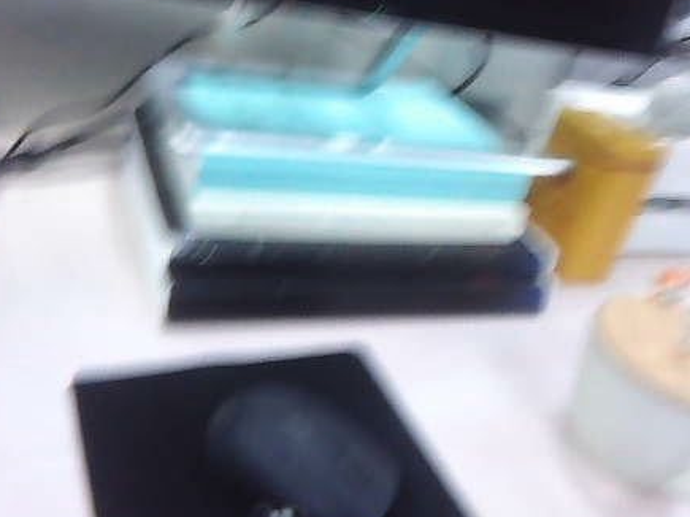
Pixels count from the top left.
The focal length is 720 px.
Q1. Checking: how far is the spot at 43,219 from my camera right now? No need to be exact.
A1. 52 cm

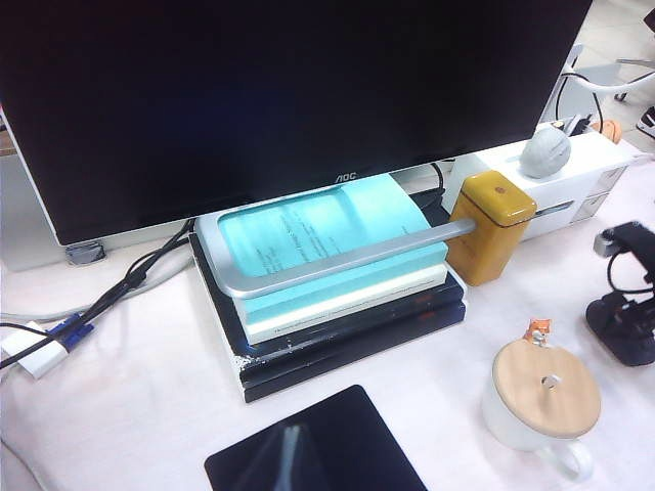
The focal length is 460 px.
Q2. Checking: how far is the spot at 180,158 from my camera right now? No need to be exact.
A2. 38 cm

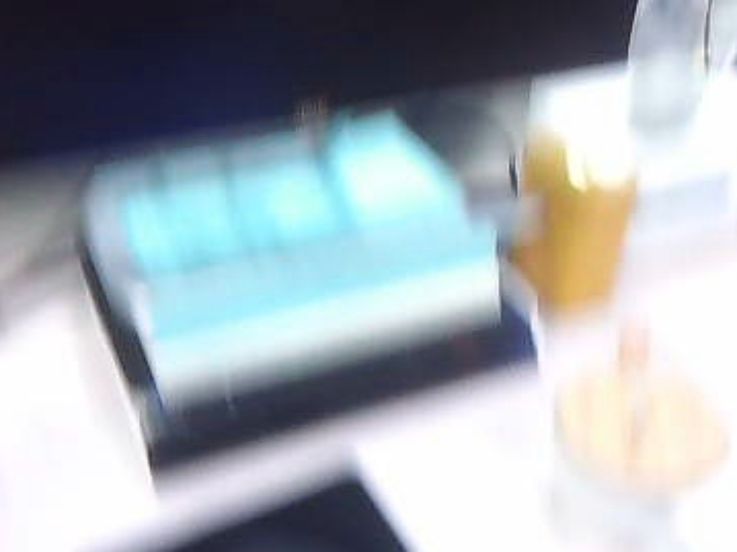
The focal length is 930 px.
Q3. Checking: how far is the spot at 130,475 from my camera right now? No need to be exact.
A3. 62 cm

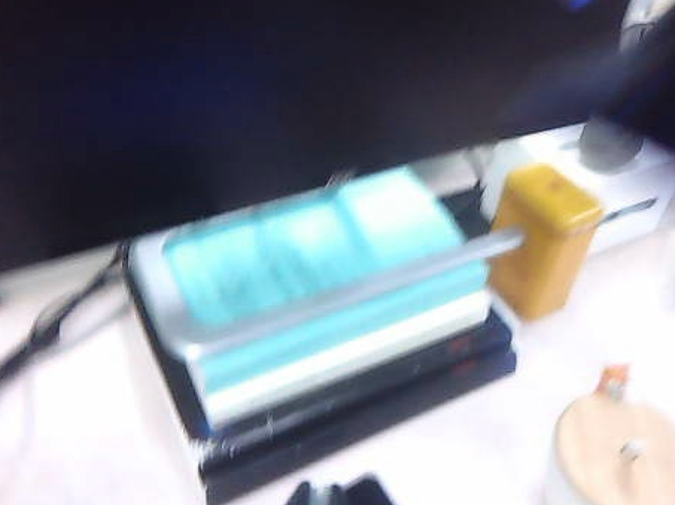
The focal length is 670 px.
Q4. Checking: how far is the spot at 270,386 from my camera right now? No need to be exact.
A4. 52 cm

